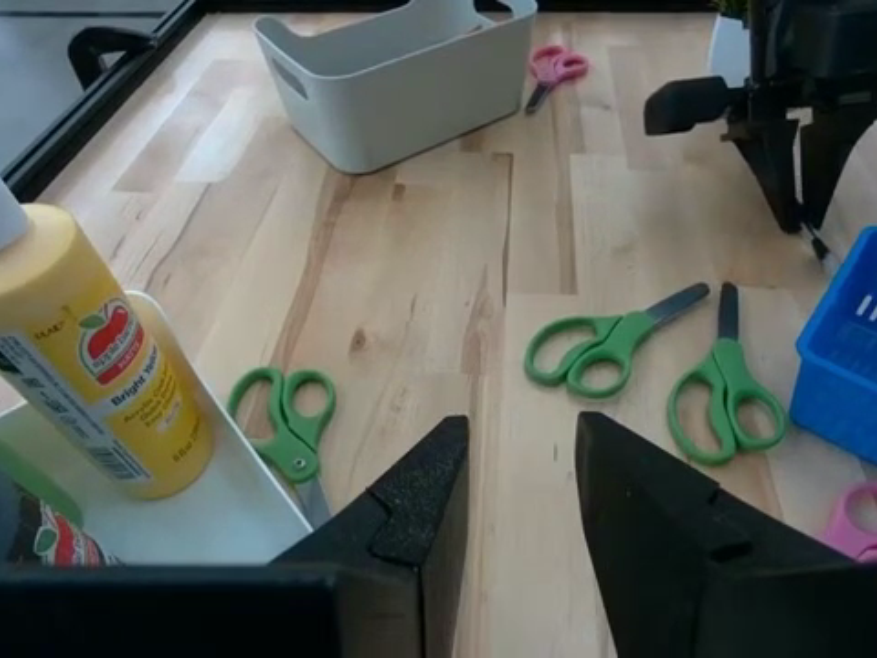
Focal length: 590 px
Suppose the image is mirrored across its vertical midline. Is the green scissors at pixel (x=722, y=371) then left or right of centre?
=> left
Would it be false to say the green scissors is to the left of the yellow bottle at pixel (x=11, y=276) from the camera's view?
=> yes
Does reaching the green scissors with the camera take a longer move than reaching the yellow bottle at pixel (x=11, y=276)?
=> yes
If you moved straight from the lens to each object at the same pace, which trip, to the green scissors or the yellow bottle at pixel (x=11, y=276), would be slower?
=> the green scissors
